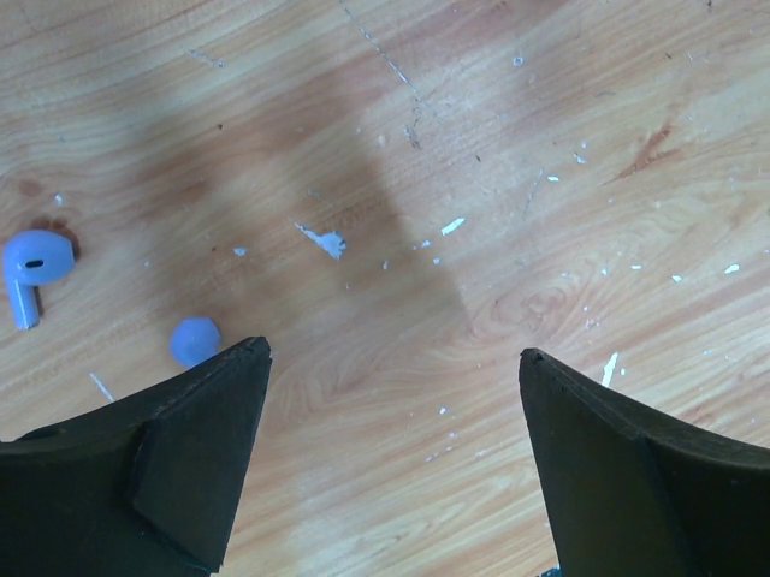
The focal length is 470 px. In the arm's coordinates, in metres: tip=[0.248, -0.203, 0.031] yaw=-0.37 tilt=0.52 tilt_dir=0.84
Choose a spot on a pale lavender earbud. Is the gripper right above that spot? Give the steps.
Pale lavender earbud: pixel (39, 257)
Going straight down, the gripper lands at: (378, 320)
Offset right in the image: about -0.097 m
Offset up in the image: about 0.032 m
Image right, in the arm's axes = (cos(yaw), sin(yaw)) = (cos(-0.37), sin(-0.37)) = (0.932, -0.362)
Image up, in the arm's axes = (-sin(yaw), cos(yaw)) = (0.362, 0.932)
Move = offset right * image right + offset up * image up = -0.097 * (0.932, -0.362) + 0.032 * (0.362, 0.932) = (-0.079, 0.065) m
New position = tip + move = (0.248, -0.203) + (-0.079, 0.065) = (0.169, -0.138) m
Length of the move = sqrt((-0.079)^2 + 0.065^2) = 0.102 m
Lined up (within 0.02 m)? 0.102 >= 0.02, so no
